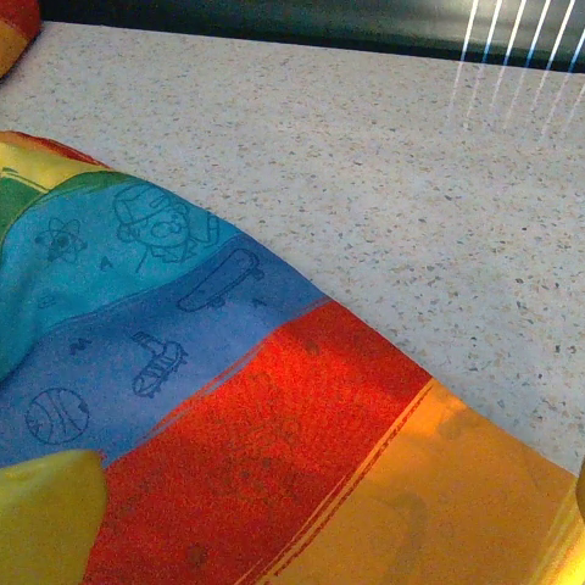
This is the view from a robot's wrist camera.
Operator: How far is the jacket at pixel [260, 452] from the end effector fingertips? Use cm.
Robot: 6.8
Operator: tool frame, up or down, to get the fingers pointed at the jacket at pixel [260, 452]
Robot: down
